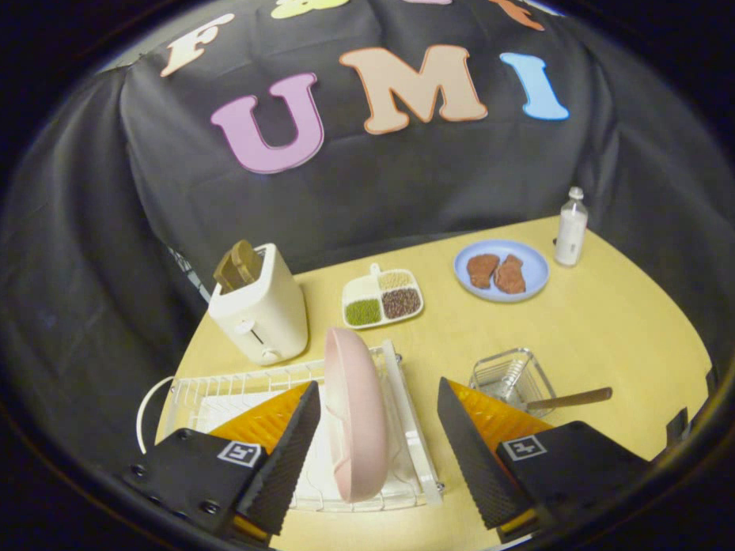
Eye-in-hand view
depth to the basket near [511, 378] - 27.7 cm
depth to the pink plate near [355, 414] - 12.7 cm
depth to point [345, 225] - 73.0 cm
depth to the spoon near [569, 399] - 15.1 cm
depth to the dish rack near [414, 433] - 17.1 cm
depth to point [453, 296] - 49.5 cm
